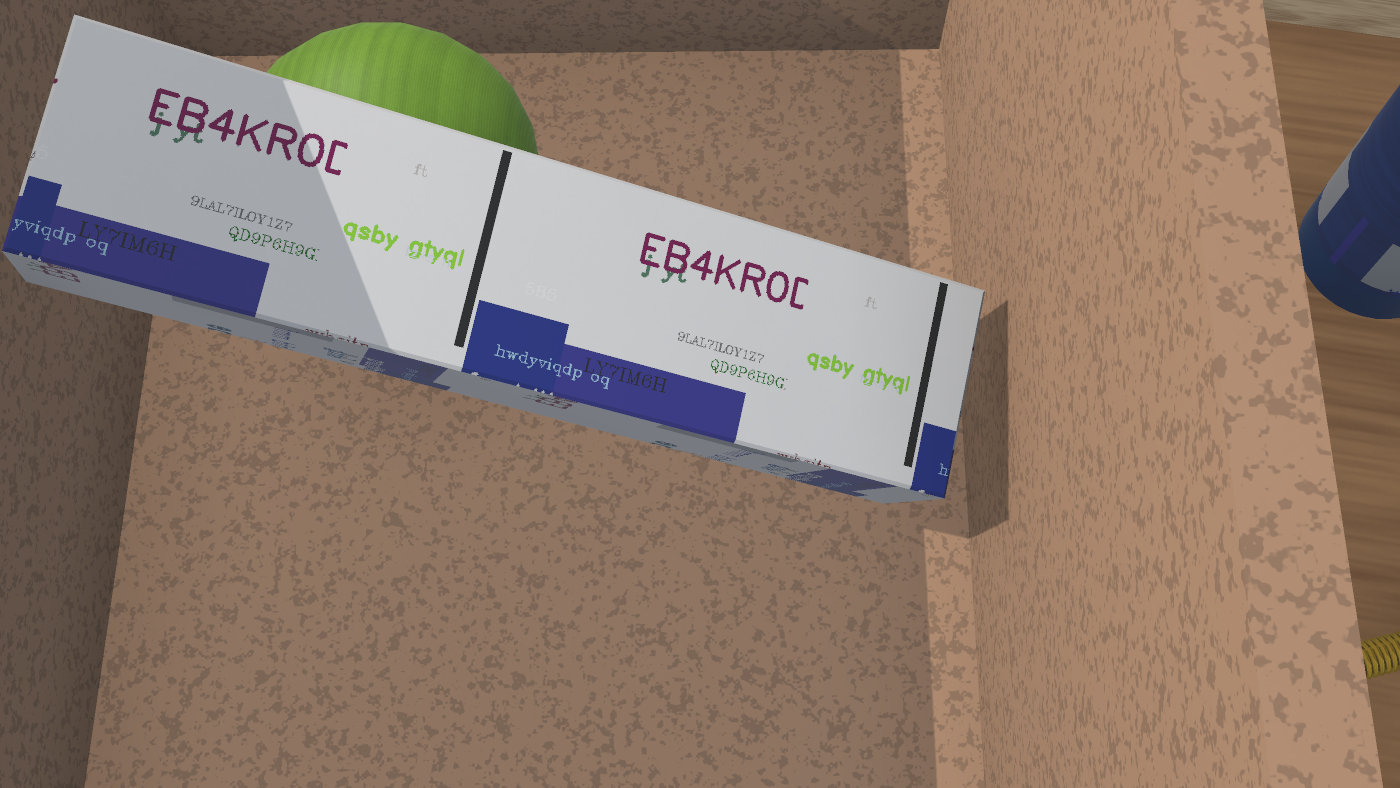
Q: Give me the range from the camera to the box at (486, 270). Reply in plain English.
A: It's about 32.0 centimeters away.
Q: What's the camera's distance to the point at (902, 624)? Reply in plain English.
A: Somewhere near 41.1 centimeters.
Q: What's the distance to the point at (1241, 41) from the camera position? Reply in plain English.
A: The depth is 22.1 centimeters.
Q: How far from the camera would you say the point at (826, 572) is? Reply in plain English.
A: That's 41.7 centimeters.
Q: Compute the depth of the point at (1267, 482) in camera coordinates. Reply in plain English.
A: I'd estimate 19.7 centimeters.
